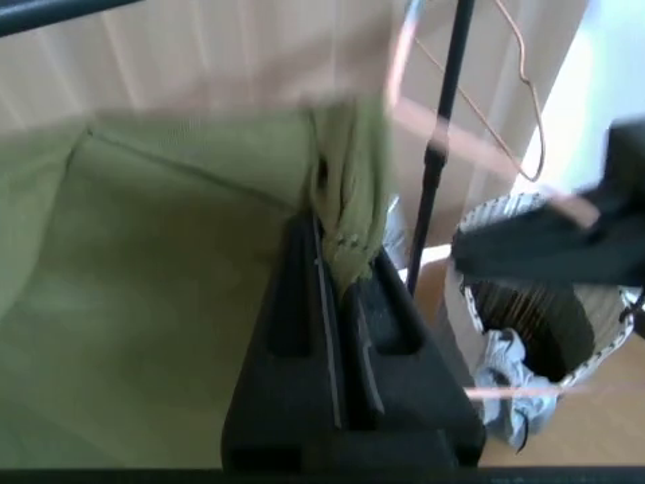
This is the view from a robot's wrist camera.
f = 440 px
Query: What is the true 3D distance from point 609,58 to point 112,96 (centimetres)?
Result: 110.1cm
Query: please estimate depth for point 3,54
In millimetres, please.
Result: 445mm
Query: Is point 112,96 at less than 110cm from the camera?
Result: Yep
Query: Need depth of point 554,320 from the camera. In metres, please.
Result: 1.086m
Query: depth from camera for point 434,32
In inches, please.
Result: 31.7in
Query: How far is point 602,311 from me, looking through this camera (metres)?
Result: 0.932m
